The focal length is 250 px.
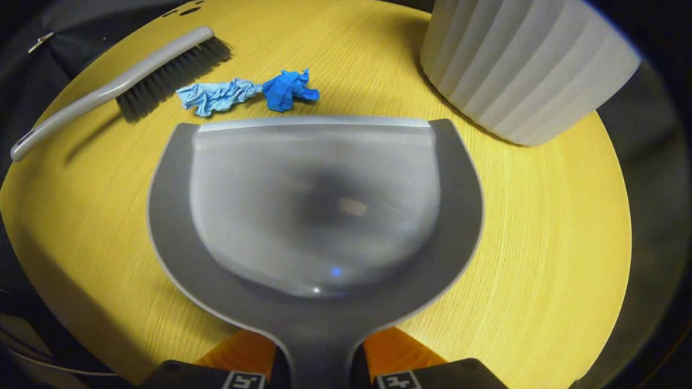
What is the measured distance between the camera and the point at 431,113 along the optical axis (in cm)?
21.7

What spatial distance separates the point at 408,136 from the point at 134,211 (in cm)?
24.3

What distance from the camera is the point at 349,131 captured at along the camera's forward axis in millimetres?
175

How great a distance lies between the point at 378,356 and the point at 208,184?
0.531 feet

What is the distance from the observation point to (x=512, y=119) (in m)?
0.178

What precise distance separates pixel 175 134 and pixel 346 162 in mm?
128

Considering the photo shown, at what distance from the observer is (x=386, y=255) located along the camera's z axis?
0.511ft

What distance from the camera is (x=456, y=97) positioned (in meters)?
0.205

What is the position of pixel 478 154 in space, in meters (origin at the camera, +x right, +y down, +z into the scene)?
(0.126, -0.043, 0.206)

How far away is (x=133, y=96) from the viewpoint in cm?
16.6

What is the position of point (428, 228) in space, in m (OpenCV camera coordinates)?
(0.058, 0.026, 0.163)

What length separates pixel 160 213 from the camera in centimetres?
12.0

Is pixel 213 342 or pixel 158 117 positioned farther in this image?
pixel 158 117

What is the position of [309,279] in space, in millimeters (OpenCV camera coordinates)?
(-22, 61, 146)

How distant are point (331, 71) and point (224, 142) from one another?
5.35 inches

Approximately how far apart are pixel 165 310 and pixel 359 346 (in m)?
0.155

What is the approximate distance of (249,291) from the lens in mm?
130

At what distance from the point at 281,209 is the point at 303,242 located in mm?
29

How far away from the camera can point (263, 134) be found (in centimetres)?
16.9

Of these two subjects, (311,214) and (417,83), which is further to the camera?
(417,83)
